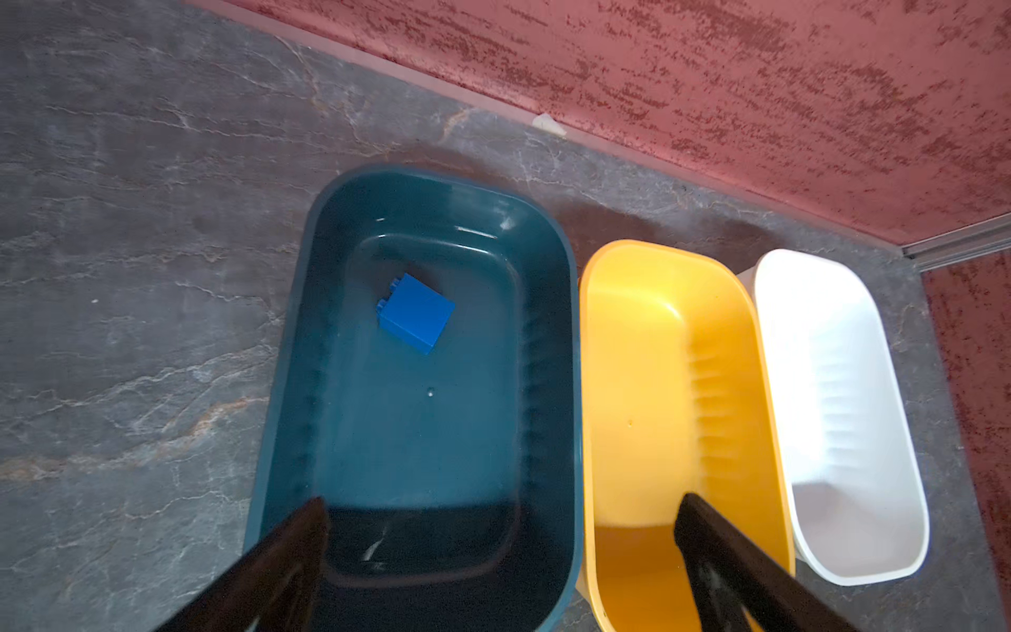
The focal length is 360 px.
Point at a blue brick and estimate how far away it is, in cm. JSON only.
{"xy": [415, 312], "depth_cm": 22.9}
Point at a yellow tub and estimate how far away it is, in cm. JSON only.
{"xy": [656, 328], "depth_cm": 32.8}
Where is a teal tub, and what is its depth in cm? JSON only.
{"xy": [566, 349], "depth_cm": 23.0}
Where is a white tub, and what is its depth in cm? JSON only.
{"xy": [853, 383], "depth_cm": 34.8}
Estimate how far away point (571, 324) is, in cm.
22.9
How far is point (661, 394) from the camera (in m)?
0.31
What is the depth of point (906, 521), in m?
0.30
